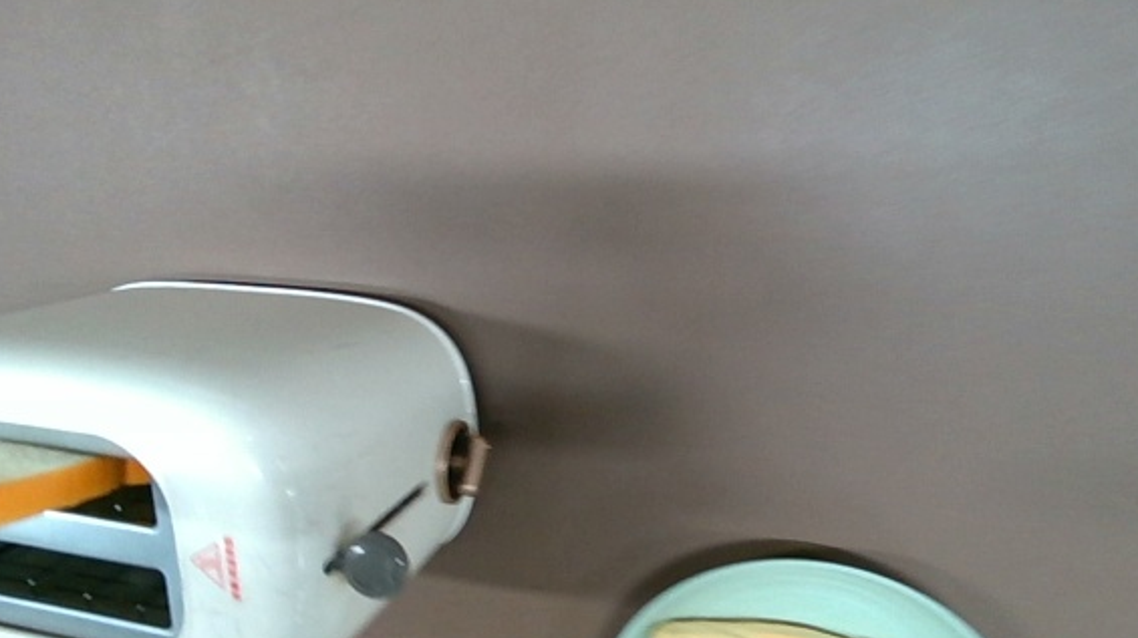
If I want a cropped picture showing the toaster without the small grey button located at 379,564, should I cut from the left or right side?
right
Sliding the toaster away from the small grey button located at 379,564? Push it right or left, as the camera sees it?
left
